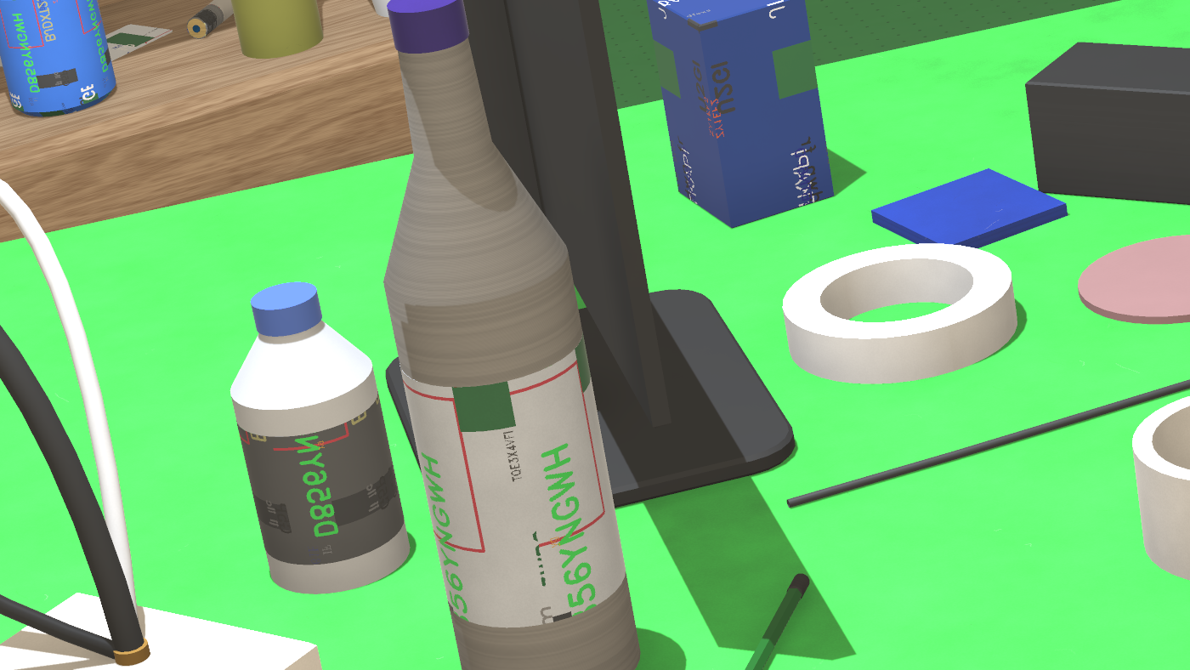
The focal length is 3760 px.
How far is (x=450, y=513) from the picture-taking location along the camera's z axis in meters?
1.537

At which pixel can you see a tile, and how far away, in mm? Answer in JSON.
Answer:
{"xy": [970, 211], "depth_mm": 1965}

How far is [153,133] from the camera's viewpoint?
317.8 cm

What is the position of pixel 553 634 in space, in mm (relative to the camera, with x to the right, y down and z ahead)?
(-17, 123, 1548)

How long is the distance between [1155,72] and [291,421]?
0.541 m

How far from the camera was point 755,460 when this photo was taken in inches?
68.12

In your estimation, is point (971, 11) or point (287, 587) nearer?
point (287, 587)

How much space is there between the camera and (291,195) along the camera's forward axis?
2.176m

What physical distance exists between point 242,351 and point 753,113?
0.980ft

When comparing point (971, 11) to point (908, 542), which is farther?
point (971, 11)

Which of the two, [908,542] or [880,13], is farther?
[880,13]

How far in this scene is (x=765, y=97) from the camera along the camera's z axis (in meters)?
1.999

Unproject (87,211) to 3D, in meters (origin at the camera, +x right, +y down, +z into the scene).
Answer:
(-0.429, -0.105, 3.177)

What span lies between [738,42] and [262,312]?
41.6cm

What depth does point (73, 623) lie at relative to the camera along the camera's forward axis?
148.8cm

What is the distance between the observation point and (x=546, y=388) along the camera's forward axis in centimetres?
151.1

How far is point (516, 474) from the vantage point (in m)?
1.519

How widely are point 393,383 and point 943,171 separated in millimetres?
353
